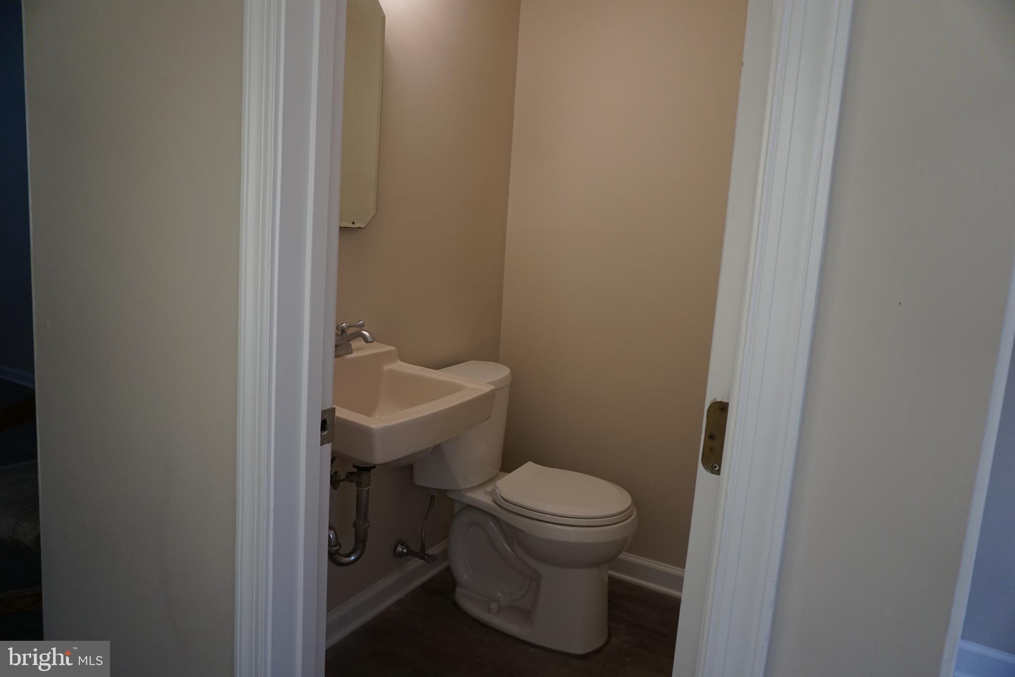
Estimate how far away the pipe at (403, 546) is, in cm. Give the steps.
Endpoints: (431, 490), (430, 562)
True size ≈ 23.1 cm
Apparent size = √((431 - 430)² + (562 - 490)²) = 72 px
Focal length ≈ 680 px
Depth = focal length × true size / apparent size = 680 × 23.1 / 72 = 218.2 cm
